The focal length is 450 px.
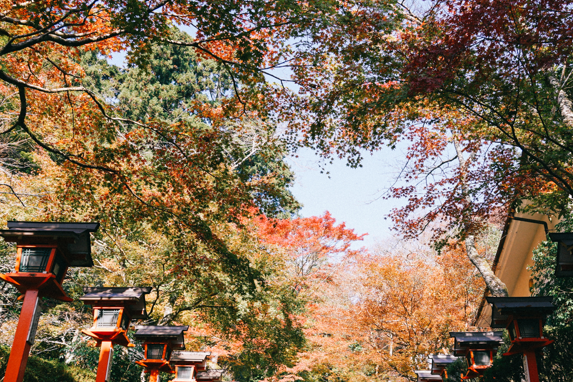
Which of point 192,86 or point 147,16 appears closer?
point 147,16

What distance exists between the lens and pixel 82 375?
8.20 metres

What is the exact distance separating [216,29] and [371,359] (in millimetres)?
15668

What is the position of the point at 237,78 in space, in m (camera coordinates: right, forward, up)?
(-0.85, 8.60, 2.02)

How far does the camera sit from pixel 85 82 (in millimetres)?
21316

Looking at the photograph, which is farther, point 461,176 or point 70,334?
point 70,334

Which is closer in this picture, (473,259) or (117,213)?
(117,213)

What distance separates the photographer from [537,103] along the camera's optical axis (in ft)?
21.4

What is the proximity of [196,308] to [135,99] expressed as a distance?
1704cm

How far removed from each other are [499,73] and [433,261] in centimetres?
1473

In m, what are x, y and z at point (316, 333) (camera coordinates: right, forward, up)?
(1.48, 21.11, -6.98)

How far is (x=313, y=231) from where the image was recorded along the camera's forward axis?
23904mm

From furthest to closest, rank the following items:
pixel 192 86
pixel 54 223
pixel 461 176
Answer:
1. pixel 192 86
2. pixel 461 176
3. pixel 54 223

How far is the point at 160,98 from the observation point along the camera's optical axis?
28.7 metres

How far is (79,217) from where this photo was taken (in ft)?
42.6

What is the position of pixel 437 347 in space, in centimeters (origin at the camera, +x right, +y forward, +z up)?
(596, 1669, -619)

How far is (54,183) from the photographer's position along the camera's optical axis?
11.6m

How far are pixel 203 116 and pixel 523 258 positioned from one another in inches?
535

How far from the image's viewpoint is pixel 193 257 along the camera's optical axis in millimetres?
9245

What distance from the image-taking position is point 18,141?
18.0 m

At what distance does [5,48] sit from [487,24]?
6962 mm

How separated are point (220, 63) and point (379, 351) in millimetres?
14757

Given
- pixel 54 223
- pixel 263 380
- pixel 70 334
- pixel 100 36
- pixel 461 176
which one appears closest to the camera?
pixel 54 223
